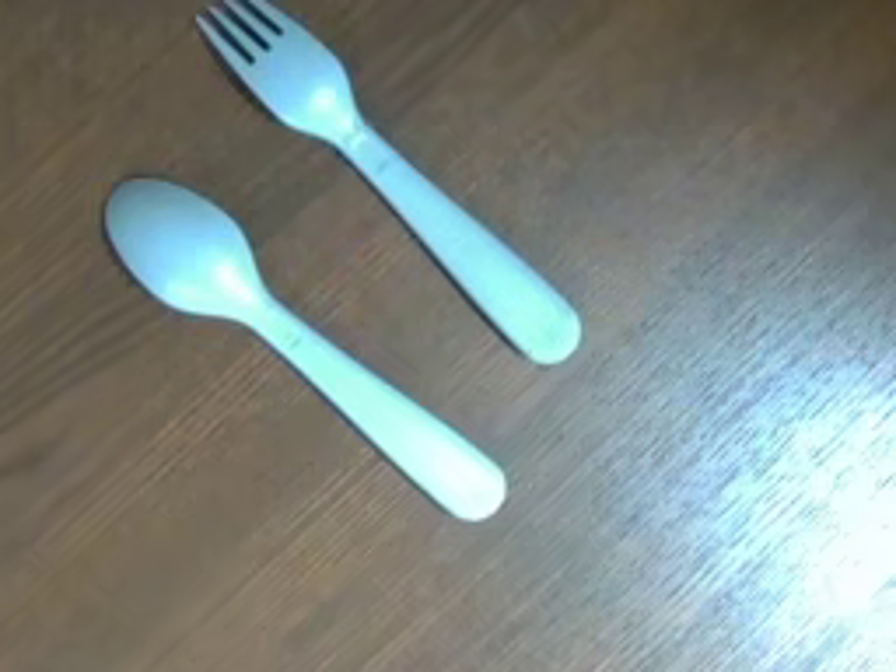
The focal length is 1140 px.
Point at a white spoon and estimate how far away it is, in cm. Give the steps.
Location: (180, 243)
Edges: (113, 198), (505, 492)
Size in the image = √((505 − 113)² + (492 − 198)²) = 490 px
True size ≈ 15.9 cm
Depth = focal length × true size / size in the image = 1140 × 15.9 / 490 = 37.0 cm
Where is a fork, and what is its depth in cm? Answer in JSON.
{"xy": [260, 40], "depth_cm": 35.3}
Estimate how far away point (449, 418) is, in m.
0.377
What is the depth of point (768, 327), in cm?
38.7
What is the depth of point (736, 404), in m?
0.389
